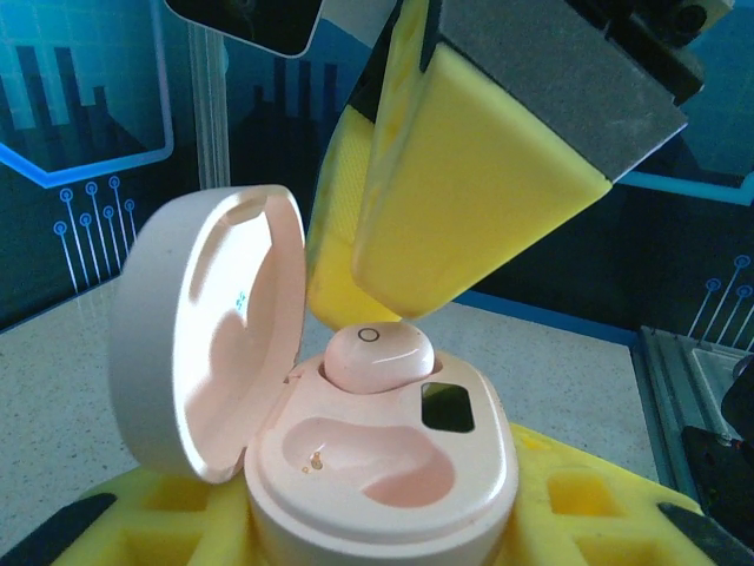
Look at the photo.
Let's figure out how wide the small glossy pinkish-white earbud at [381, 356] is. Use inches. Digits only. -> 0.8
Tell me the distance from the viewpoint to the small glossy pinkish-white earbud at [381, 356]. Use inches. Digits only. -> 3.2
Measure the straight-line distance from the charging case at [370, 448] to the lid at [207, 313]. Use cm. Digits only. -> 3.3
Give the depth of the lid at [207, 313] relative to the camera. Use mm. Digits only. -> 72
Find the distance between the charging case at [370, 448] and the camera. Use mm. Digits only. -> 68
